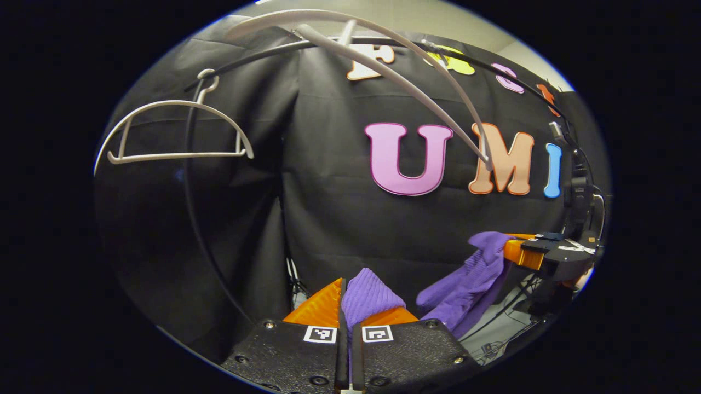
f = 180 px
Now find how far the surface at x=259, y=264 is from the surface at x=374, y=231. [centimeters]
~46.8cm.
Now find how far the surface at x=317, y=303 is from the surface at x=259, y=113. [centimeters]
~62.6cm.
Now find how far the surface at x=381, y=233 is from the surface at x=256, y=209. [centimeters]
~46.8cm.
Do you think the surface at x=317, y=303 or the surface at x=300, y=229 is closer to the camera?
The surface at x=317, y=303.
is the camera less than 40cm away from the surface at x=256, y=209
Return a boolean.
False
